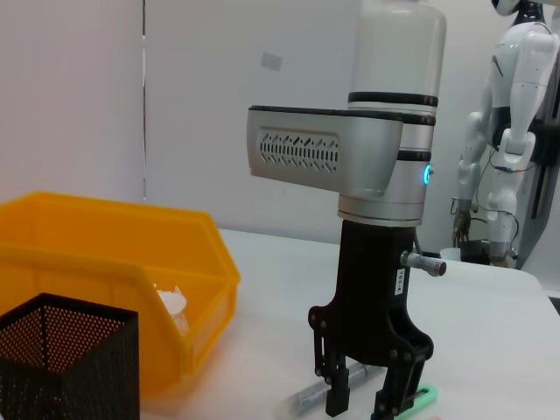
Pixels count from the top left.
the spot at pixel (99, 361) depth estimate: 0.292 meters.
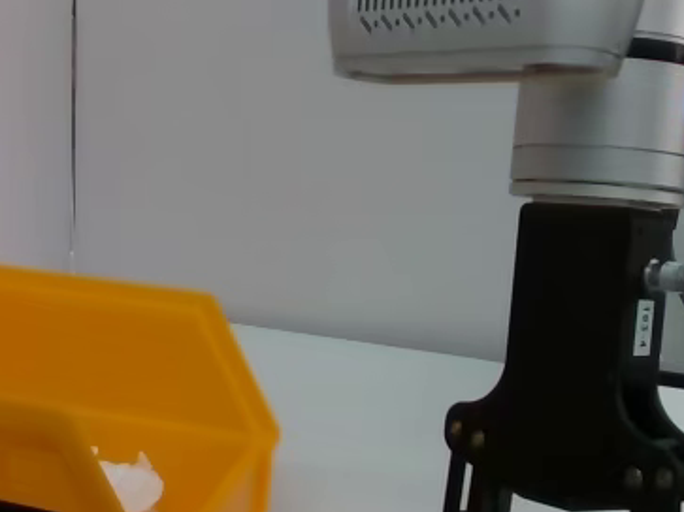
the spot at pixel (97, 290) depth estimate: 0.507 meters.
